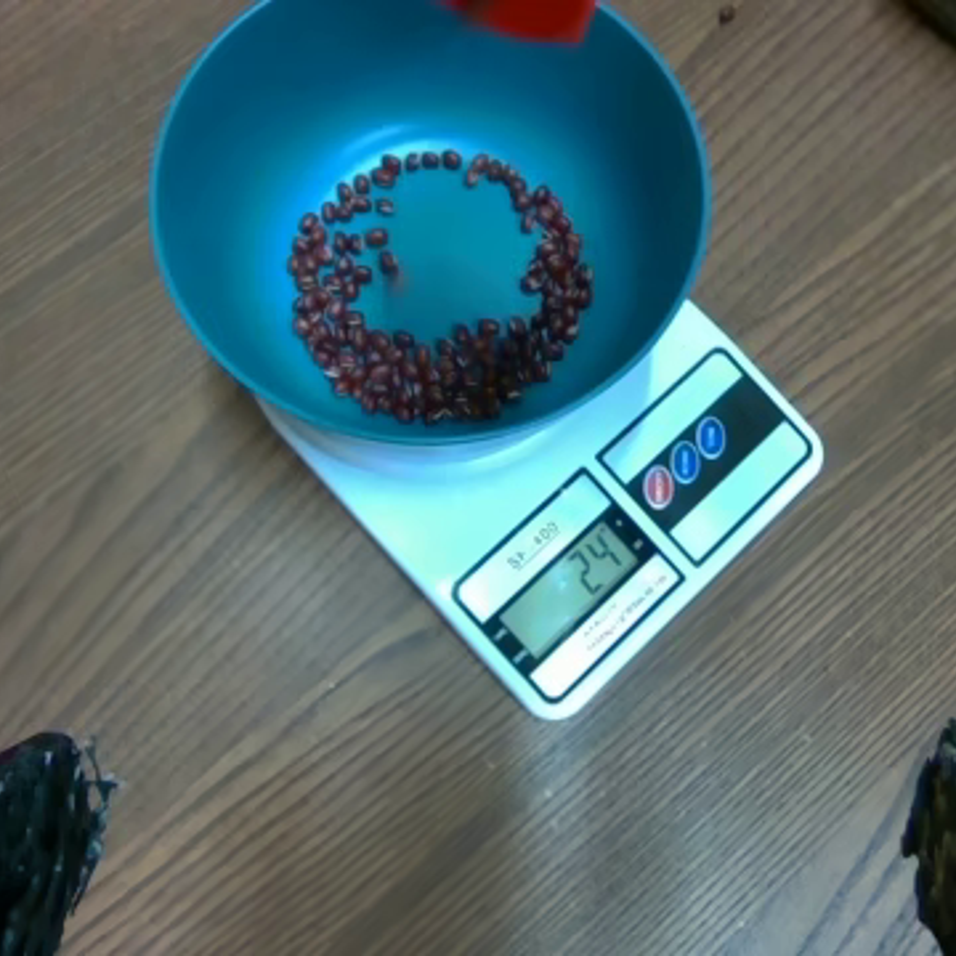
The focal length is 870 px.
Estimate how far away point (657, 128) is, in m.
0.279
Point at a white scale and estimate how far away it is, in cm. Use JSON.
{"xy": [710, 452], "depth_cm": 32.5}
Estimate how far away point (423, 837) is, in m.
0.302
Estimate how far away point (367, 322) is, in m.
0.309
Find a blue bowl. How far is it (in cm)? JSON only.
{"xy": [232, 187], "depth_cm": 28.7}
